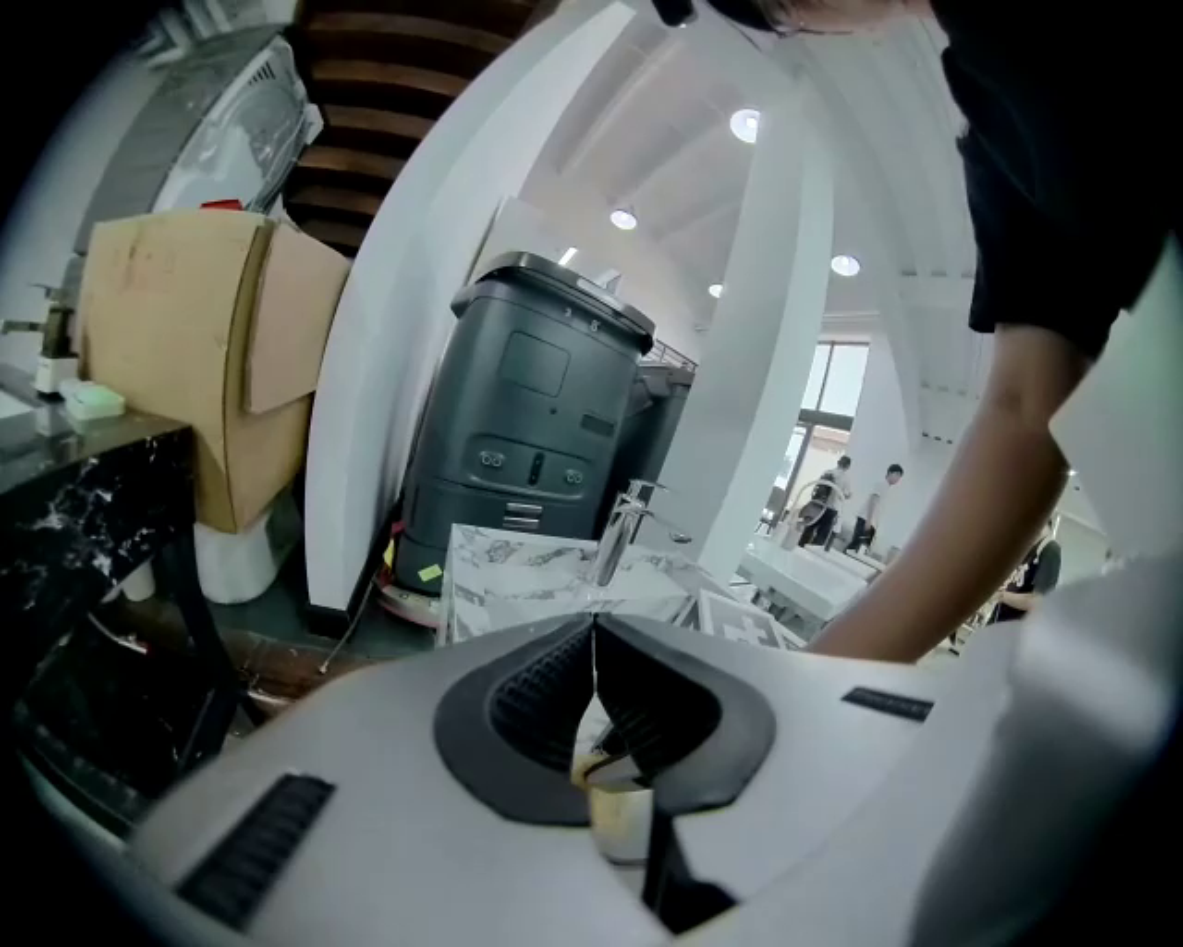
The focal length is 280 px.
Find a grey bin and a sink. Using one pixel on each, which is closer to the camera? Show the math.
Grey bin: at (538, 417), depth ~ 67.2 cm
Sink: at (527, 557), depth ~ 39.9 cm
Compare the depths: 39.9 < 67.2
Answer: sink
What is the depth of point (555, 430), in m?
0.703
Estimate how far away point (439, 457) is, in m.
0.623
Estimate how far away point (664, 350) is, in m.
5.099
